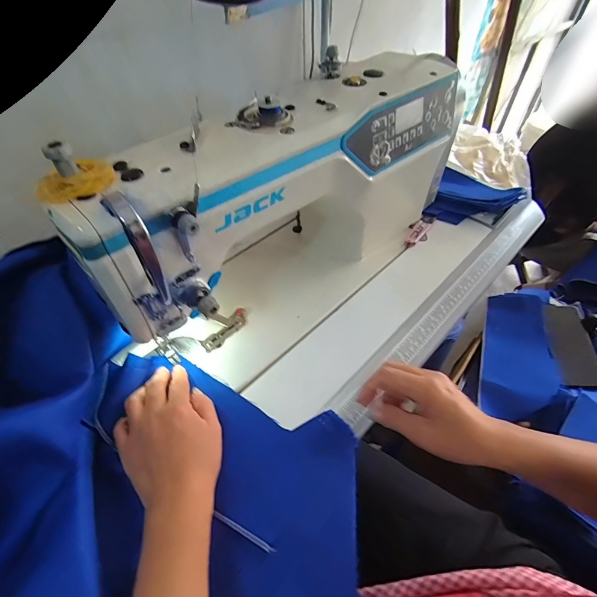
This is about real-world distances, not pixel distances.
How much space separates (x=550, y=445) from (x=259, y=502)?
0.855 feet

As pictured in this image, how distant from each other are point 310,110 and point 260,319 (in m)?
0.249

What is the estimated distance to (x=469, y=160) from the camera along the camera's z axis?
0.945 meters

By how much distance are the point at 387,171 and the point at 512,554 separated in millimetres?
506

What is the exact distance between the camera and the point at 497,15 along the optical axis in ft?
4.580

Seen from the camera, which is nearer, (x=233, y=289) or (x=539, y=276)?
(x=233, y=289)

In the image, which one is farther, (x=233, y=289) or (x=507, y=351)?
(x=507, y=351)

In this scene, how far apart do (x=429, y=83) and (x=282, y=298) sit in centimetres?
30.4

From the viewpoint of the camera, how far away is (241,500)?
0.313 meters

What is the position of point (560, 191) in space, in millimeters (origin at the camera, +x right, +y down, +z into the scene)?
(796, -326, 1059)

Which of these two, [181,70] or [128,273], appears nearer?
[128,273]

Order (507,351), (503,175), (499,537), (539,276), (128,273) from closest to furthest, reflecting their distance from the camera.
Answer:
(128,273), (499,537), (507,351), (503,175), (539,276)

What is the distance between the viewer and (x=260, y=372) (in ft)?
1.366

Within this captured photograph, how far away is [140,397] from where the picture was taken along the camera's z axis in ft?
1.137

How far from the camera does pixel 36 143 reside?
0.586 meters

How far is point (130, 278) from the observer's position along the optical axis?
27.0 centimetres

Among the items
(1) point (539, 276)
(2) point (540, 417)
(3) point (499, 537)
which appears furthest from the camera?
(1) point (539, 276)

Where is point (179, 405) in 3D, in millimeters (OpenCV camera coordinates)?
(-113, 102, 331)

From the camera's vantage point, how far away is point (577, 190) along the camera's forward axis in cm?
103.0

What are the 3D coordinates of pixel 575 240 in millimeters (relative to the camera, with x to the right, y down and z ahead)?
(911, -191, 1146)

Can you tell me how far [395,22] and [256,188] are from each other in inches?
40.82

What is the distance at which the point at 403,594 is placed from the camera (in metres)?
0.388

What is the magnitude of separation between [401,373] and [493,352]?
16.87 inches
